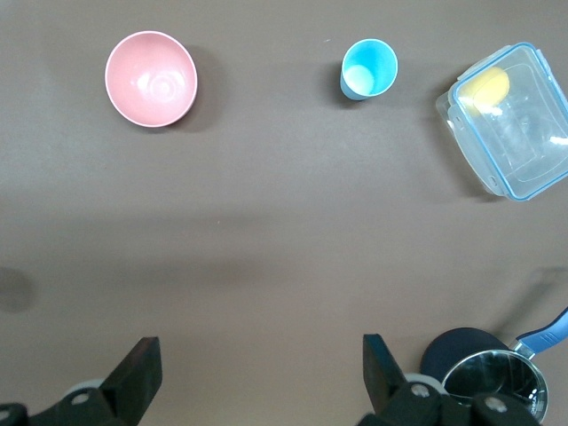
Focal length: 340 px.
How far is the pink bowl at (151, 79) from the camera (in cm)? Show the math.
True size ~ 13.4 cm
Edges: (151, 31), (151, 127)
Size in the image = 127 - 31 = 96 px
Depth = focal length * true size / size in the image = 340 * 13.4 / 96 = 47.5 cm
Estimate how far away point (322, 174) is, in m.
0.561
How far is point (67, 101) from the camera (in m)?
0.545
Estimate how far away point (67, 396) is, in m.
0.104
